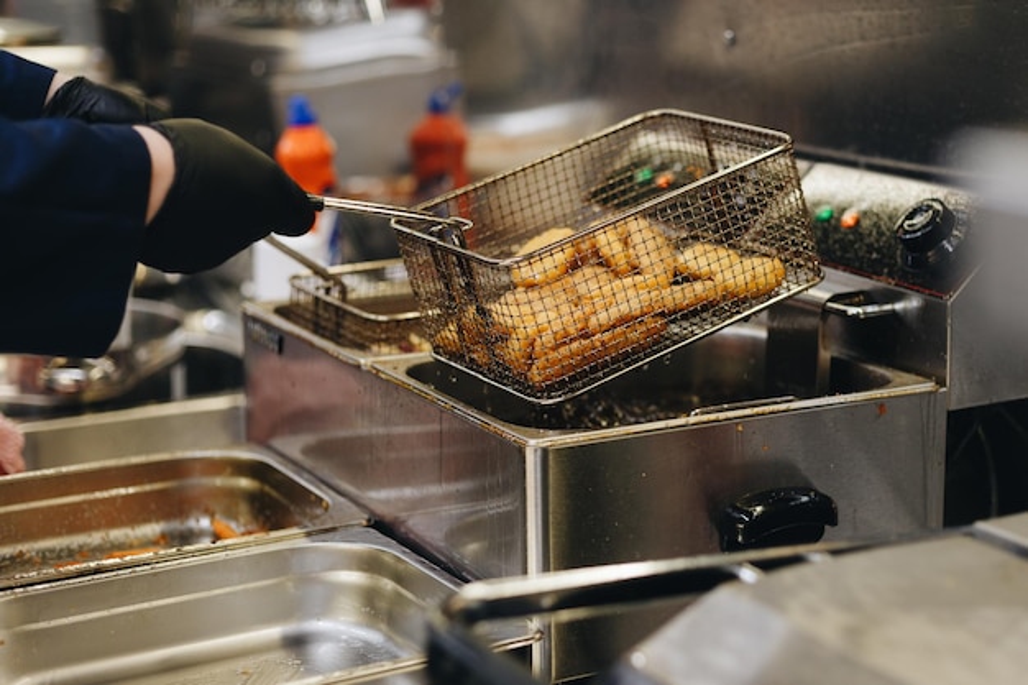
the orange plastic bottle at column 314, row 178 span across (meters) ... 0.06
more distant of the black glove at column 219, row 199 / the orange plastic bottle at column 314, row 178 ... orange plastic bottle
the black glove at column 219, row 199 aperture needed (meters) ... 0.08
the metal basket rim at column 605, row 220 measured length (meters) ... 0.25
